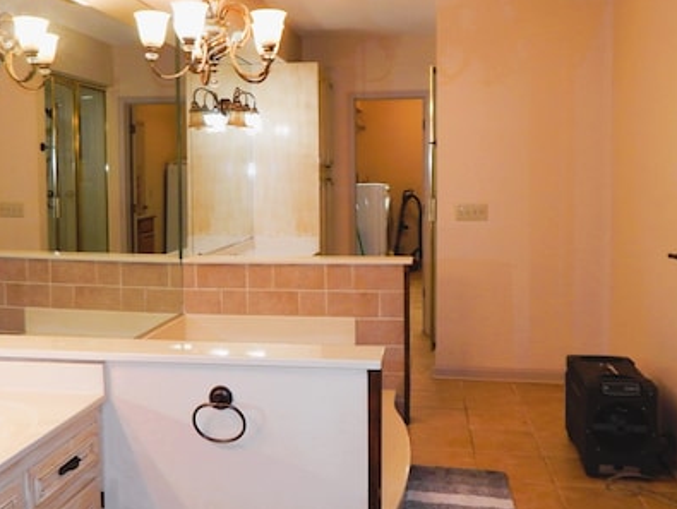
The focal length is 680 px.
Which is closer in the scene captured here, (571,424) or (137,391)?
(137,391)

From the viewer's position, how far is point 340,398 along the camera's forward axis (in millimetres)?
1850

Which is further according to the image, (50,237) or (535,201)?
(535,201)

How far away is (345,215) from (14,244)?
360cm

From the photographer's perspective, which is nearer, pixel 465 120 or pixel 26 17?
pixel 26 17

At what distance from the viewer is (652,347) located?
361 centimetres

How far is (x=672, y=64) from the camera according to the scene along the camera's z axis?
10.5 feet

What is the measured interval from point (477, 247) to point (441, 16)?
156cm

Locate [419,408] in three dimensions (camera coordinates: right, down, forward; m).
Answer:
(0.48, 0.92, 4.13)

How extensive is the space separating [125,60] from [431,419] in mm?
2549

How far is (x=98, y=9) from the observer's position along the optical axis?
284 cm

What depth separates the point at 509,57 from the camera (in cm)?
441

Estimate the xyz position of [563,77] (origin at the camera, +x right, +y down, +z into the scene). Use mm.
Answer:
(1449, -1145, 4376)

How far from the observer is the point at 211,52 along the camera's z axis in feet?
8.85

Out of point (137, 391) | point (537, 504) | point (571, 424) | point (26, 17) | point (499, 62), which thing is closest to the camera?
point (137, 391)

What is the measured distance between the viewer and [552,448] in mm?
3581

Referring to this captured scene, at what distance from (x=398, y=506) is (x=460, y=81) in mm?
2848

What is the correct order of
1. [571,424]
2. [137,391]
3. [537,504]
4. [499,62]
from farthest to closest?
[499,62]
[571,424]
[537,504]
[137,391]

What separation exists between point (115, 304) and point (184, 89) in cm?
122

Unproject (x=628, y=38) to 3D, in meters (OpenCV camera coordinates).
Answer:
(1.69, -1.27, 3.96)

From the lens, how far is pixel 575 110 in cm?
439

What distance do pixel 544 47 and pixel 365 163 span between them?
5.49m

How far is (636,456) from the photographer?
10.5ft
